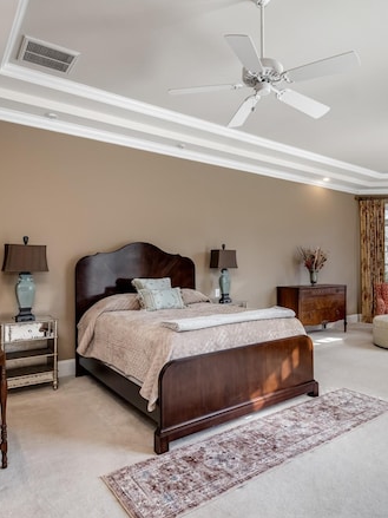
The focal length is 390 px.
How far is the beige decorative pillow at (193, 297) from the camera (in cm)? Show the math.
Edges: (183, 300), (209, 297)
Physical size ≈ 33.7 cm
Size in pixels = √((209 − 183)² + (300 − 297)²) = 26 px
Distance from the camera = focal length × physical size ÷ size in pixels = 390 × 33.7 ÷ 26 = 505.5 cm
